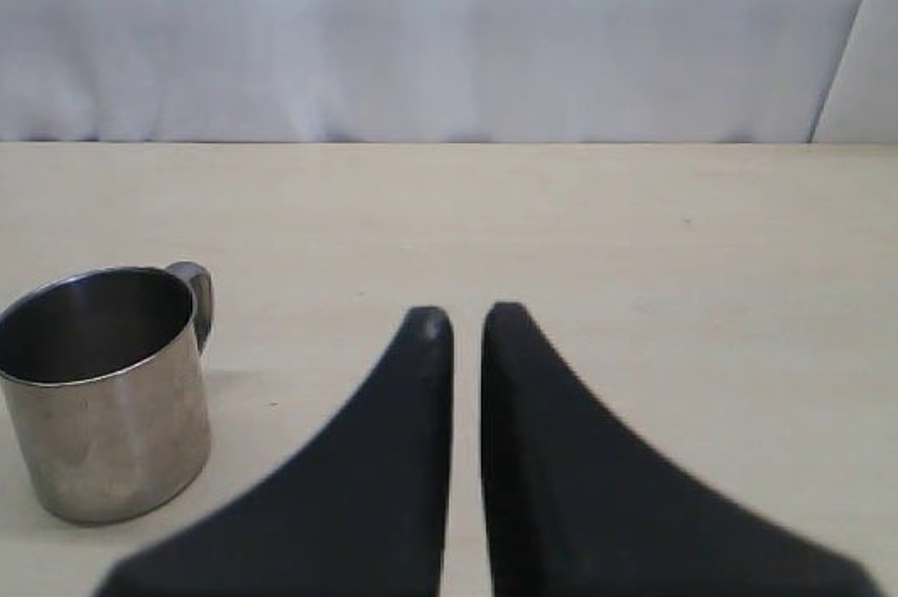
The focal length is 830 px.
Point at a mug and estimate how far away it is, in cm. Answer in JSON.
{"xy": [93, 353], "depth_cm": 40.2}
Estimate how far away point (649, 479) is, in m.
0.071
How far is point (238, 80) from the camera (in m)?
0.698
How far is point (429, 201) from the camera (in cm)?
63.2
